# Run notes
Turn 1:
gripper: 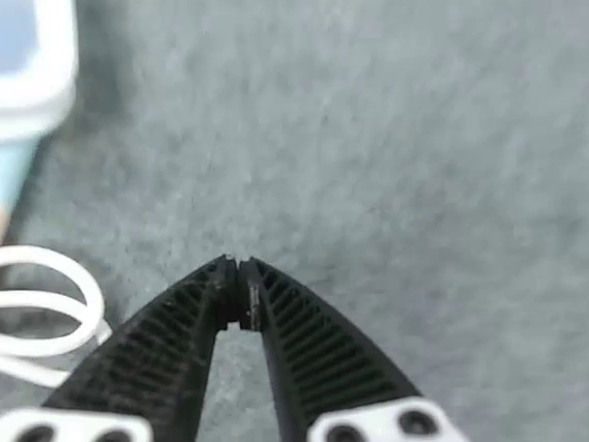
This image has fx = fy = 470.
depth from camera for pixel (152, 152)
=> 19.0cm.
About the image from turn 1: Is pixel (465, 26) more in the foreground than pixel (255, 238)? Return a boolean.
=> False
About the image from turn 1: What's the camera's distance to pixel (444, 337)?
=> 20.8cm.
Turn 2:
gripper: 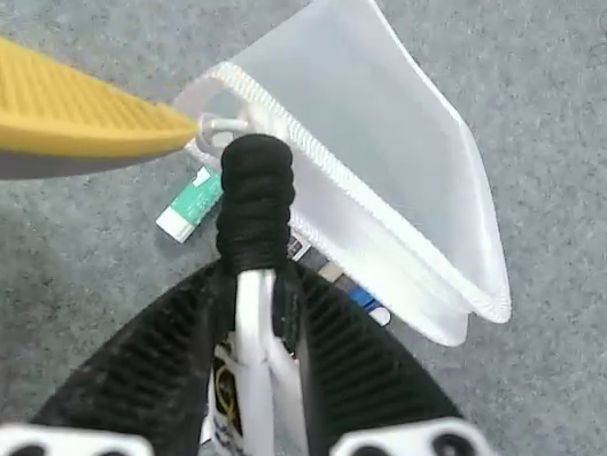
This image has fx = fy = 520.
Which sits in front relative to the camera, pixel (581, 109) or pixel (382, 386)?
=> Pixel (382, 386).
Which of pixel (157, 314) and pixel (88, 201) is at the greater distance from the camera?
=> Pixel (88, 201).
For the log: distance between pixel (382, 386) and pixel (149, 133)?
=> 7.9cm.
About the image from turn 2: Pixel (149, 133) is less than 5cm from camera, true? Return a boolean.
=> False
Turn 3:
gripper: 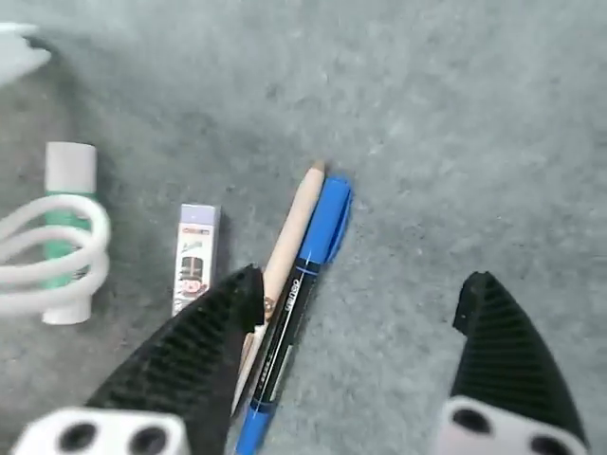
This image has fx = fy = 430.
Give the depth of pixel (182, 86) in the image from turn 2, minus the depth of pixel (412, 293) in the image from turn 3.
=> 10.0cm.
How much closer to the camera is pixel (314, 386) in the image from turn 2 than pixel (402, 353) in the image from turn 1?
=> 10.5cm.
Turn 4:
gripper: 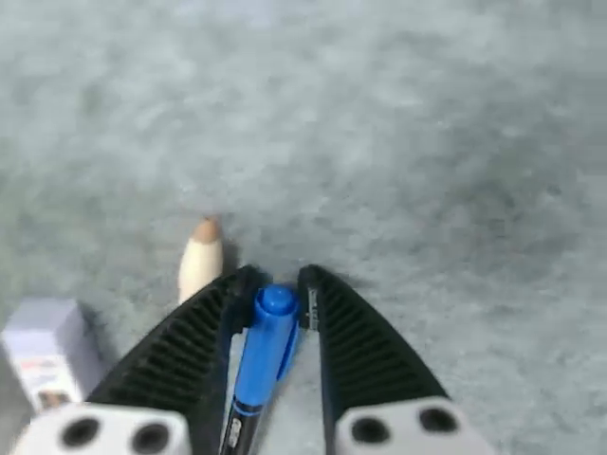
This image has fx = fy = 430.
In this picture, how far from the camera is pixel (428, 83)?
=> 9.3cm.
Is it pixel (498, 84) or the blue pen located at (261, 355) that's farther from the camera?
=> The blue pen located at (261, 355).
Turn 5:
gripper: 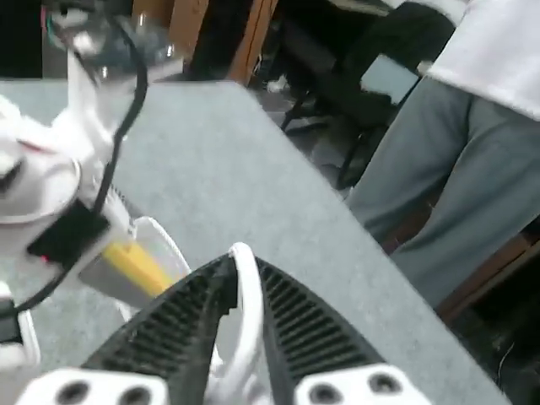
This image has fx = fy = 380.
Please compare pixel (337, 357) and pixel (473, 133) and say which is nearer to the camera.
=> Pixel (337, 357).
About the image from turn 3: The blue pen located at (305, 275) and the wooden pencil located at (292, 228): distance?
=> 2.3cm.
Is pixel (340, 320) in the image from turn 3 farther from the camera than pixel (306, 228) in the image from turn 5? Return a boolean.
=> False
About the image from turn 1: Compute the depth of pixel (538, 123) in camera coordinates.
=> 25.1cm.
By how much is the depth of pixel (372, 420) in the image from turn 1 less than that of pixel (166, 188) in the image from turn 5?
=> 45.6cm.
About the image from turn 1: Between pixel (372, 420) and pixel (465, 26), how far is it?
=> 23.7cm.
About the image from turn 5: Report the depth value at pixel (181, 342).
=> 9.0cm.
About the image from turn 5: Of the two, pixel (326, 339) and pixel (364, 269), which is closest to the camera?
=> Pixel (326, 339).
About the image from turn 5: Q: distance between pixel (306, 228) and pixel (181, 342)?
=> 49.3cm.
